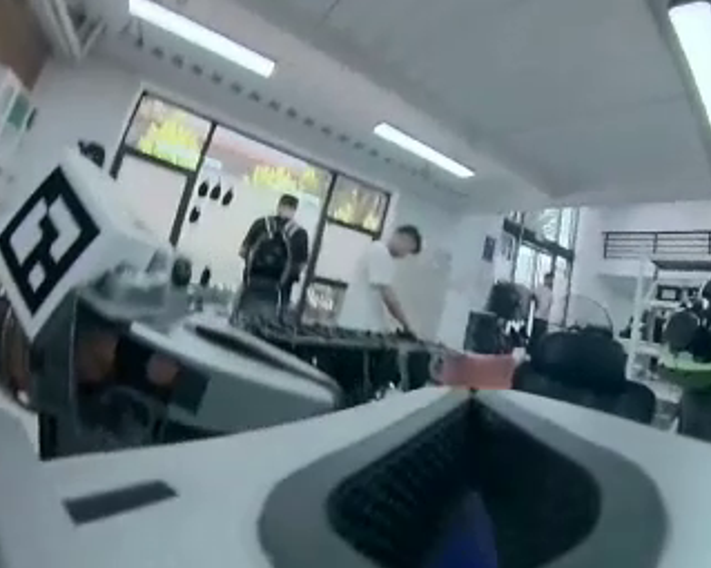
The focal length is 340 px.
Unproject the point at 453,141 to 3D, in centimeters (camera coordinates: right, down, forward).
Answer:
(88.6, -137.7, 297.2)

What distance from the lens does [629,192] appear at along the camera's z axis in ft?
8.693

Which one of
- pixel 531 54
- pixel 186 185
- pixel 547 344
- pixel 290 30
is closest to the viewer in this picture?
pixel 547 344

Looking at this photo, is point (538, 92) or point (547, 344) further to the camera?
point (538, 92)

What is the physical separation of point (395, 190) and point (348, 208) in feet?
2.233

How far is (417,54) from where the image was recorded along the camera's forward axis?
2.074m

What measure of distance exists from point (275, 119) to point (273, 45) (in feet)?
4.977

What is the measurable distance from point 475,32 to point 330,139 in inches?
105.26

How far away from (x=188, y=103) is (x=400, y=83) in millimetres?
2508

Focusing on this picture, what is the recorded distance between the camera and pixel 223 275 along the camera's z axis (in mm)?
4172

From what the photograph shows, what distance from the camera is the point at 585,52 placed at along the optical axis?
138.9 centimetres

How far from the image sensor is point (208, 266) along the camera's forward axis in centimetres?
409.7

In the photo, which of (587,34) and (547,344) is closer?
(547,344)

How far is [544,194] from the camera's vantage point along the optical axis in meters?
3.533

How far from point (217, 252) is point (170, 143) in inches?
52.41

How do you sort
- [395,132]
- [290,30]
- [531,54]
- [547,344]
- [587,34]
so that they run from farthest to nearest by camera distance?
[395,132] → [290,30] → [531,54] → [587,34] → [547,344]

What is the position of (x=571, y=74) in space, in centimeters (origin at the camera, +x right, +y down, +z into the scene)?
(134.6, -139.2, 162.6)

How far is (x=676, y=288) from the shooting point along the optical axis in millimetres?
2001

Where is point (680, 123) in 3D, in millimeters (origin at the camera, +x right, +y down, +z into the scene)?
(2315, -1151, 1503)

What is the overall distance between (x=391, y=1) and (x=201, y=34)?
136.3 centimetres

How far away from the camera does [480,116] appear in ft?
8.530

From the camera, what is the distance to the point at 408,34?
1.897 meters
